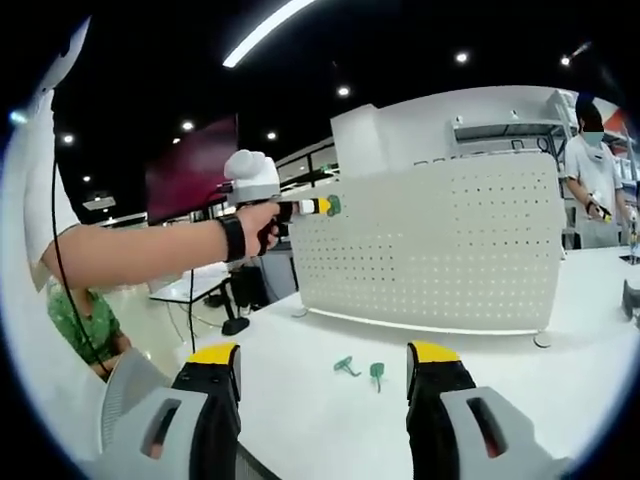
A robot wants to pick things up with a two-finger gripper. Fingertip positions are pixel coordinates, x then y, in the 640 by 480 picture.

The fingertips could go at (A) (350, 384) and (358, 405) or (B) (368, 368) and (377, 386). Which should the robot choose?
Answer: B

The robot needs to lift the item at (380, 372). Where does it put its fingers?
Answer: [[362, 374], [391, 377]]

